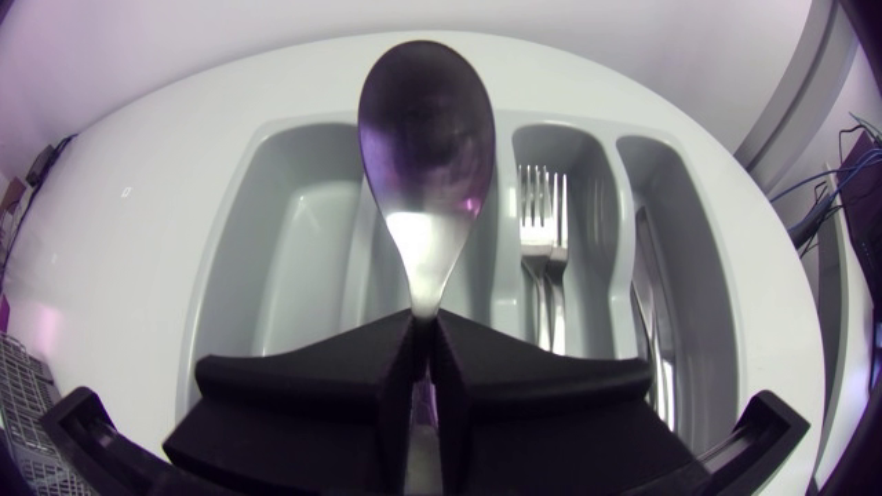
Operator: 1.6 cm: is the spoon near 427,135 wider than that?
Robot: yes
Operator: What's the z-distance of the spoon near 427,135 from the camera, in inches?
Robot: 3.1 in
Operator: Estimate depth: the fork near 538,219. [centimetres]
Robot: 18.0 cm
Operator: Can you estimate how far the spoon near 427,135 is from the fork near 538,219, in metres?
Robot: 0.123 m
